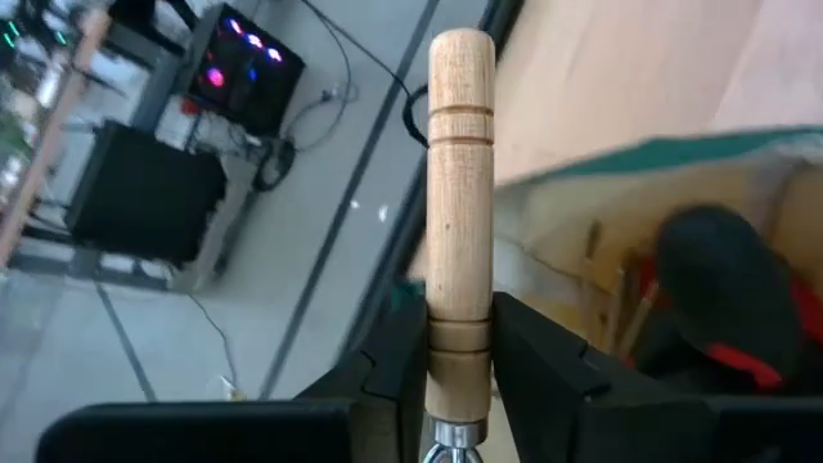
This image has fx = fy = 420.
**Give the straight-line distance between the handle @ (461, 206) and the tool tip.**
0.029 metres

